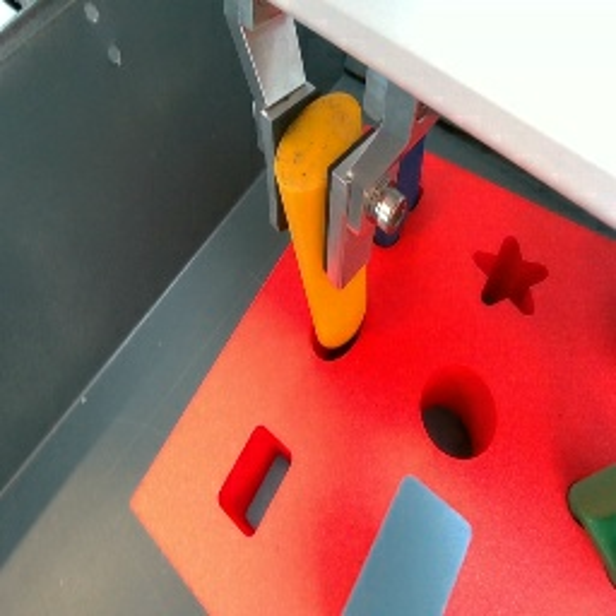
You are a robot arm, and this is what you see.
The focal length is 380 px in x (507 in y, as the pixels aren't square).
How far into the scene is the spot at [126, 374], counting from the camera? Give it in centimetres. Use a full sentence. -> The z-distance from the camera to the spot at [126, 374] is 27.5 cm.
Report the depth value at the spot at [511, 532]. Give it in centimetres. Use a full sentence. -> Along the camera's viewing axis, the spot at [511, 532] is 15.8 cm out.
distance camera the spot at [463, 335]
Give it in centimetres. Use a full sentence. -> From the lens, the spot at [463, 335] is about 19.4 cm away.
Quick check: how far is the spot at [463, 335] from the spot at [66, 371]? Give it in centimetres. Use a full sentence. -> The distance of the spot at [463, 335] from the spot at [66, 371] is about 26.0 cm.
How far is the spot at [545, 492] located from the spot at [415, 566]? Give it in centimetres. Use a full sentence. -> distance from the spot at [545, 492] to the spot at [415, 566] is roughly 12.5 cm
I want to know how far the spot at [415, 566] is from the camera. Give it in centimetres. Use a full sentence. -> The spot at [415, 566] is at a depth of 7.2 cm.
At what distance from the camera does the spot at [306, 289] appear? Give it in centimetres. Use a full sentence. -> Judging by eye, the spot at [306, 289] is 16.0 cm from the camera.
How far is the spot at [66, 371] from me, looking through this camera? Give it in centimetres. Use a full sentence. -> The camera sees the spot at [66, 371] at a depth of 26.3 cm.
